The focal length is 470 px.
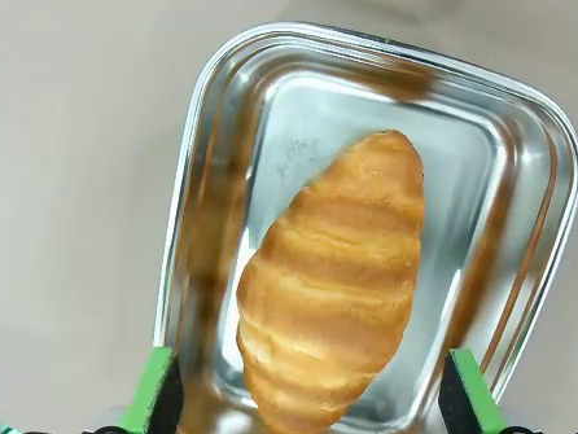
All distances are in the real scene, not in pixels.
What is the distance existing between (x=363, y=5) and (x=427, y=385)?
0.17m

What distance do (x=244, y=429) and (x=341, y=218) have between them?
119 mm

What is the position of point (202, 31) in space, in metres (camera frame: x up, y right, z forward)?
(0.078, -0.037, 0.187)

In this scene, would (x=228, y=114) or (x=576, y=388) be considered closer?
(x=228, y=114)

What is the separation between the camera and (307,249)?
0.558 ft

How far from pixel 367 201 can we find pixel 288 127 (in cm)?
4.8

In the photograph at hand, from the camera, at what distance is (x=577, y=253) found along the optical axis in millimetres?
188

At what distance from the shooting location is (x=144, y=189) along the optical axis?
0.21 meters

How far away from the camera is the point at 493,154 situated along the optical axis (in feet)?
0.57

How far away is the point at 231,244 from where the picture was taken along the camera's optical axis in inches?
8.01

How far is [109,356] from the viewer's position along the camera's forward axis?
0.24 m

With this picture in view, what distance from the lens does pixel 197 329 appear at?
0.663 feet

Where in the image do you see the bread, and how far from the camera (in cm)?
(333, 281), 16.7 cm

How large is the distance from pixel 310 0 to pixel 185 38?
0.181ft

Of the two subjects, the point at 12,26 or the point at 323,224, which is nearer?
the point at 323,224

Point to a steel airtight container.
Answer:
(504, 198)

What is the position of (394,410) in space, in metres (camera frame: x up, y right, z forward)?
(-0.097, 0.051, 0.217)

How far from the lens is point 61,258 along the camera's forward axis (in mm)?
231

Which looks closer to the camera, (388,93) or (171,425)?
(171,425)
